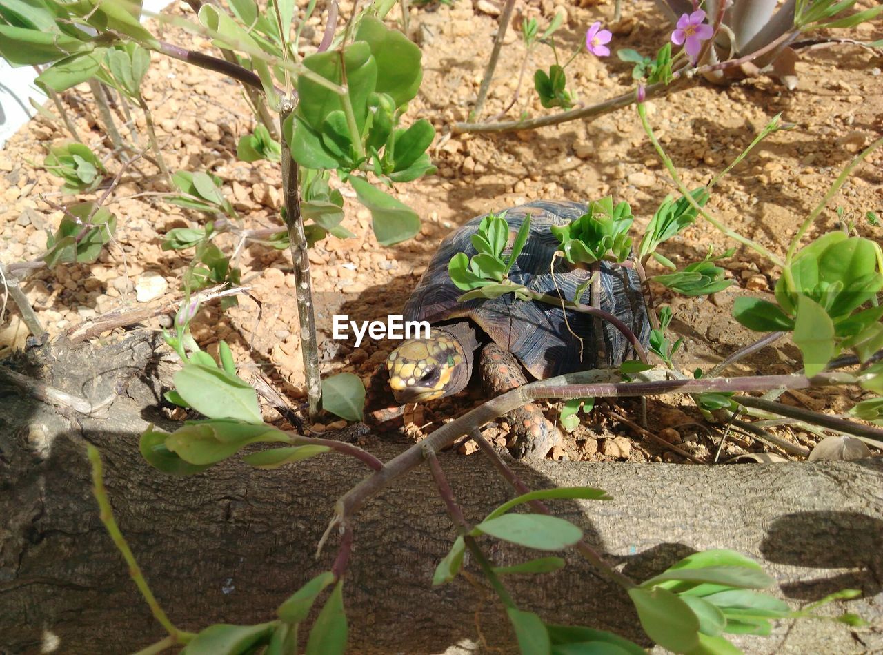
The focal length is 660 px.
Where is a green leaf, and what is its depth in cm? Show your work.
Position in the image: (717, 576)
Endpoints: (645, 582), (773, 580)
Size in the image = sqrt((773 - 645)^2 + (582 - 580)^2) = 128 px
Real size: about 6.9 cm
Depth = focal length * real size / size in the image = 660 * 6.9 / 128 = 35.6 cm
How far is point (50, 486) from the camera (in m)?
0.476
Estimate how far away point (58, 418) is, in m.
0.507
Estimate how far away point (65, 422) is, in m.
0.507
